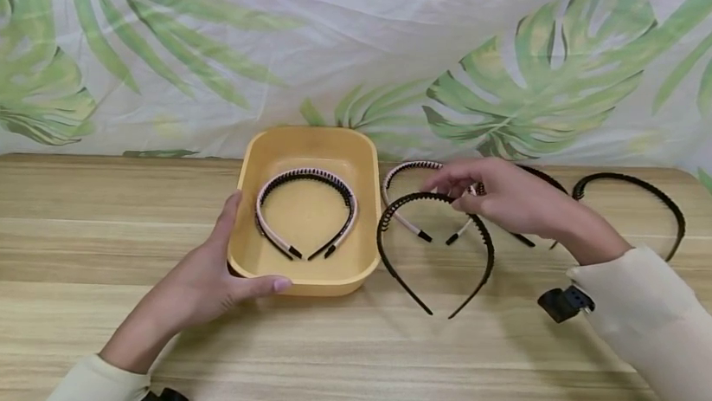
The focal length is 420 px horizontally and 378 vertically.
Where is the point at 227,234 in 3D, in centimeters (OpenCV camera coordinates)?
(-13.0, 3.8, 41.7)

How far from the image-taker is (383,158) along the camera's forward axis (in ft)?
1.956

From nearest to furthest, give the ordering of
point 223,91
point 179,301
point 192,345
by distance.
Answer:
1. point 179,301
2. point 192,345
3. point 223,91

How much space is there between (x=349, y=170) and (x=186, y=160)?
23.5cm

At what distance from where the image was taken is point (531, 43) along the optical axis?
46.2cm

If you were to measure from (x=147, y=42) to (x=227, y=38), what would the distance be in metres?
0.086

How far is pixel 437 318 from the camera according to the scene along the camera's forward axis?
465mm

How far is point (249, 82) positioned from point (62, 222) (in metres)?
0.309

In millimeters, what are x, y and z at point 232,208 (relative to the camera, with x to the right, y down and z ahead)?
(-130, 10, 436)

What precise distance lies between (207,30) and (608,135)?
20.56 inches

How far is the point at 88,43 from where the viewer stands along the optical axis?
0.393 metres

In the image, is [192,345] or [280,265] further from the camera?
[280,265]

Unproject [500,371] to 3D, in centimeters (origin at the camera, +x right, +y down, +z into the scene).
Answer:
(13.9, 18.4, 44.1)

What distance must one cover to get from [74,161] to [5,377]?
30.9cm

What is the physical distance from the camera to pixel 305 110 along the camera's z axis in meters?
0.511

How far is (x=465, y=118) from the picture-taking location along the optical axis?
0.545 metres

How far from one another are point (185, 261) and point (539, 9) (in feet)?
1.457

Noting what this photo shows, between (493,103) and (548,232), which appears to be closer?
(548,232)

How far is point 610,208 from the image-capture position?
0.579 m

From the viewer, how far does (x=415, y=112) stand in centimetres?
54.8

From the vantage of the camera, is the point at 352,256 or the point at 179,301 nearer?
the point at 179,301

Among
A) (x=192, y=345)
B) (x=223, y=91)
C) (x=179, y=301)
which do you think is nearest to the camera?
(x=179, y=301)

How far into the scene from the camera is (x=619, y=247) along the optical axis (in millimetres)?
352
